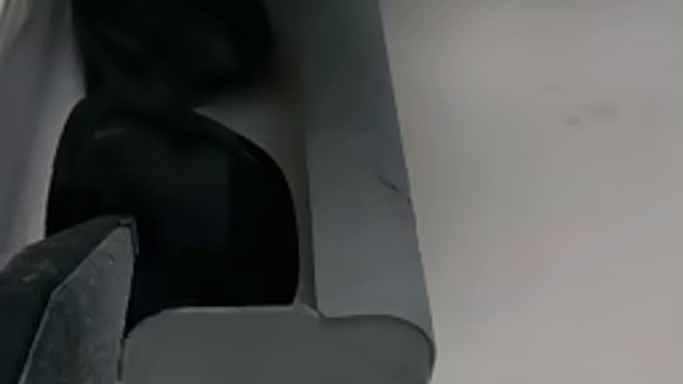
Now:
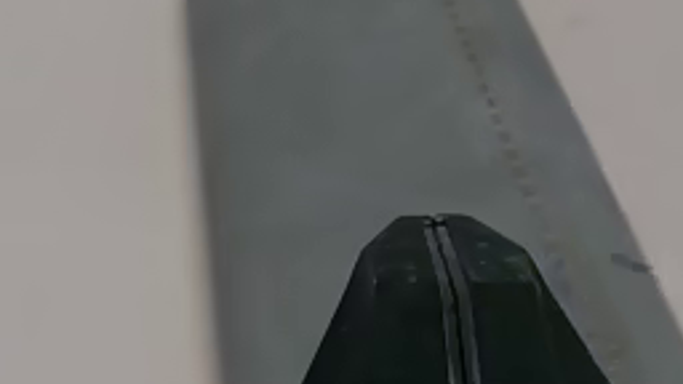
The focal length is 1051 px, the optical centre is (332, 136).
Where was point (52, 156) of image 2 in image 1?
hidden
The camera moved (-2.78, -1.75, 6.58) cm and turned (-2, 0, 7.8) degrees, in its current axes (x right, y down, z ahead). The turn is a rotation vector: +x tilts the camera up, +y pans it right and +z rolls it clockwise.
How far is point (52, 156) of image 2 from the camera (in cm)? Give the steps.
In image 1: hidden, so can't triangulate
Estimated depth ~ 21.3 cm
